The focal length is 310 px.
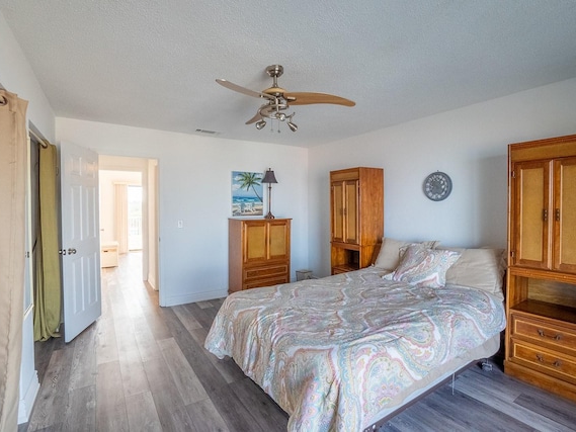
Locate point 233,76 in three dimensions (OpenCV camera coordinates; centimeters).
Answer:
(-42, -108, 244)

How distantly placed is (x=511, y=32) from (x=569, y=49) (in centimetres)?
56

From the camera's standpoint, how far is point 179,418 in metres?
2.07

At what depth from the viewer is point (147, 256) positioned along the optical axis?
5876 millimetres

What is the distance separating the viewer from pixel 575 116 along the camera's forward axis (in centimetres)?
253

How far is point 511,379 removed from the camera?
2.48 m

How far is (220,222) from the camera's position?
477 centimetres

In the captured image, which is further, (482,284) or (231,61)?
(482,284)

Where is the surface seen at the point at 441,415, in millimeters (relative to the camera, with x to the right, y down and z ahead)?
(1025, 1327, 2073)

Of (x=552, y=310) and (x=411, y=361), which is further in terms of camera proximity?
(x=552, y=310)

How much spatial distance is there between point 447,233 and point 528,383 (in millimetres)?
1525

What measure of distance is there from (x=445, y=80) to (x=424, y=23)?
0.95 m

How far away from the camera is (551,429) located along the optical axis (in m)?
1.93

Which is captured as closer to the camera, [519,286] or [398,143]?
[519,286]

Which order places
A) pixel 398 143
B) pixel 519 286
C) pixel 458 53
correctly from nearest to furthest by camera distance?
pixel 458 53 < pixel 519 286 < pixel 398 143

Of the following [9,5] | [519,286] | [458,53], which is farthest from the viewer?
[519,286]

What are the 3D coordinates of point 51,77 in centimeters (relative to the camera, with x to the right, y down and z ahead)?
(-190, -111, 254)

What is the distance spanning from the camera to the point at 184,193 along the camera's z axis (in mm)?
4487

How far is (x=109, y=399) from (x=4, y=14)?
2490mm

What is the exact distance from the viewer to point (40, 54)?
216 centimetres

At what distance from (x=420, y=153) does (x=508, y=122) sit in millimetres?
938

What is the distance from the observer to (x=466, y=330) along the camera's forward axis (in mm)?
2169

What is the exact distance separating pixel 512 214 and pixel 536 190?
0.24m
